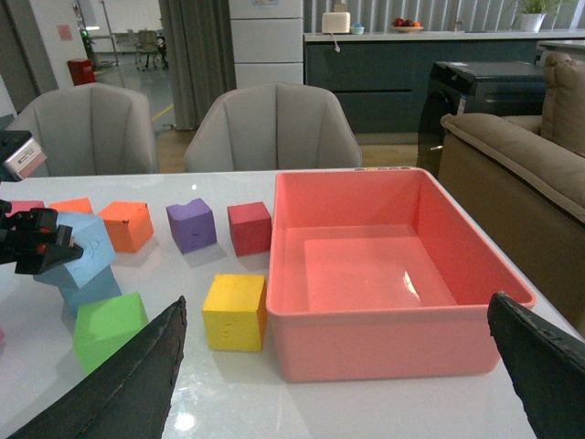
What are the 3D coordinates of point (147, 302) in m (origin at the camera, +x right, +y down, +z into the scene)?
(-0.197, 0.106, 0.490)

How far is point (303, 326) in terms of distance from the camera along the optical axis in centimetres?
32.2

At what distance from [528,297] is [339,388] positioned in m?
0.200

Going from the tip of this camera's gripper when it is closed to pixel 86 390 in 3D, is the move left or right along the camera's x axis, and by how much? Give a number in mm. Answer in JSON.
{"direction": "left", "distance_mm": 47}

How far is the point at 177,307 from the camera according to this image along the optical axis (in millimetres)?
94

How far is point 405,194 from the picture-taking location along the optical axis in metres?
0.615

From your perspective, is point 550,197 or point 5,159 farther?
point 550,197

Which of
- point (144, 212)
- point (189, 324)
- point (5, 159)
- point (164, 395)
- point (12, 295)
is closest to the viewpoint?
point (164, 395)

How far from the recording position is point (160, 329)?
0.277 feet

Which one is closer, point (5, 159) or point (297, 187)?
point (5, 159)

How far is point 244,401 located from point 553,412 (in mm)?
332

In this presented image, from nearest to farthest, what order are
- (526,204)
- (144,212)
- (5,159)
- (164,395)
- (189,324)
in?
(164,395)
(5,159)
(189,324)
(144,212)
(526,204)

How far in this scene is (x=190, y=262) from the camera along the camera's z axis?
56.8 centimetres

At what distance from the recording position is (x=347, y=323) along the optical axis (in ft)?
1.057

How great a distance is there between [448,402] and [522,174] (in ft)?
3.455

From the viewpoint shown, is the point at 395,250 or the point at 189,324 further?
the point at 395,250

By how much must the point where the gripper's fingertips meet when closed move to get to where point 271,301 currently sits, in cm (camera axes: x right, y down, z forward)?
(-2.8, 4.7, 22.5)

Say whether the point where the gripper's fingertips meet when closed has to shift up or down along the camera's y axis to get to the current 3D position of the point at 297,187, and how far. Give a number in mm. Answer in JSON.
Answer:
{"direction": "up", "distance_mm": 84}

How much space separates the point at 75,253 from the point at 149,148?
71.9cm

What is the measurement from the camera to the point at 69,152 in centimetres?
109.4

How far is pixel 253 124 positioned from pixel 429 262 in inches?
28.06

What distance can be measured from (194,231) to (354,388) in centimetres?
33.8

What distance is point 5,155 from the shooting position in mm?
297

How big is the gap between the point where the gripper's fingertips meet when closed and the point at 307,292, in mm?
405

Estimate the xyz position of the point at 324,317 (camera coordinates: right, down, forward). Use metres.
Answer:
(0.027, 0.082, 0.317)

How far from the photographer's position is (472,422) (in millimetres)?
338

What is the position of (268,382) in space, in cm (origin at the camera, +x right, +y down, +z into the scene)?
(-2.6, 16.6, 37.9)
